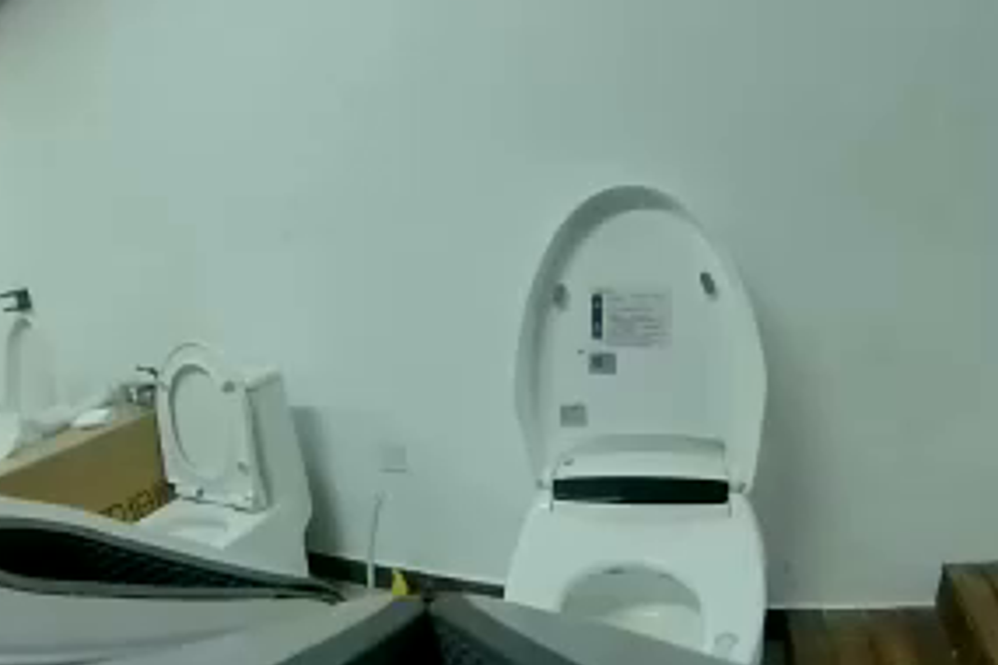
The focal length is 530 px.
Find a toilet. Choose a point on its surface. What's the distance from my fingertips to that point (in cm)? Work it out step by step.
Where the fingertips would meet: at (402, 603), depth ≈ 10.7 cm
Toilet: at (639, 337), depth ≈ 95.2 cm
Forward = object depth - fingertip depth = 95.2 - 10.7 = 84.5 cm
Right of the fingertips ≈ 38.7 cm
Down from the fingertips ≈ -8.3 cm
Distance = √(forward² + right² + down²) = √(84.5² + 38.7² + (-8.3)²) = 93.3 cm
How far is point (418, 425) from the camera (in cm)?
129.9
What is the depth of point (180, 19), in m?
1.34
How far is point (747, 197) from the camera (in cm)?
87.8
